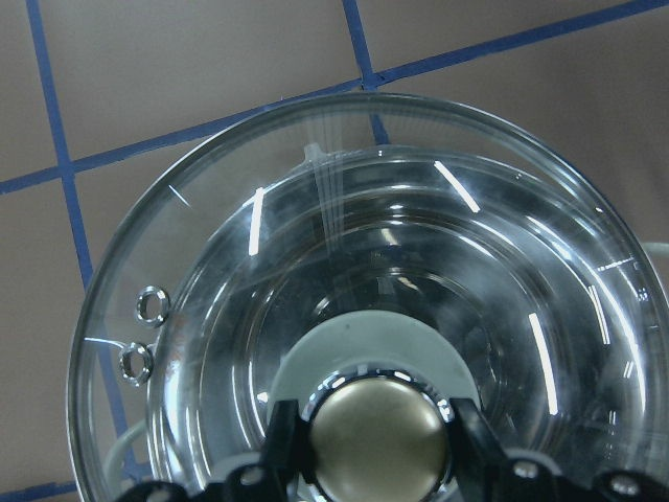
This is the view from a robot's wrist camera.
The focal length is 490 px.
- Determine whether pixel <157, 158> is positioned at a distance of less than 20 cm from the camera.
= No.
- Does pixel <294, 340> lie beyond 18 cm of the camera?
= Yes.
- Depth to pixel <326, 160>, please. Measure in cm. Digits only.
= 23.2
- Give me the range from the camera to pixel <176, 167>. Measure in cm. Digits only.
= 21.2
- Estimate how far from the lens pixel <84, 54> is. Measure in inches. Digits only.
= 14.9
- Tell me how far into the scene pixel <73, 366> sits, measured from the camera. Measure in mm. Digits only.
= 201
